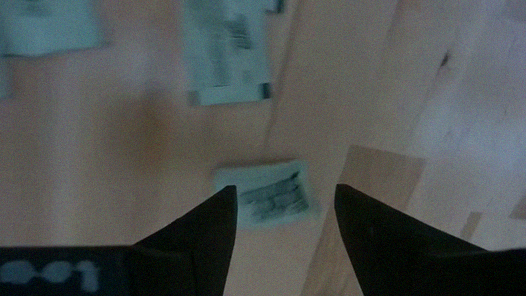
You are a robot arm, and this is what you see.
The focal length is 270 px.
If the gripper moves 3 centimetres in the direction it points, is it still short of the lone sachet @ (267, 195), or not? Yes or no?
No
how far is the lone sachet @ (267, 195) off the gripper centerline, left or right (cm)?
0.9 centimetres to the left
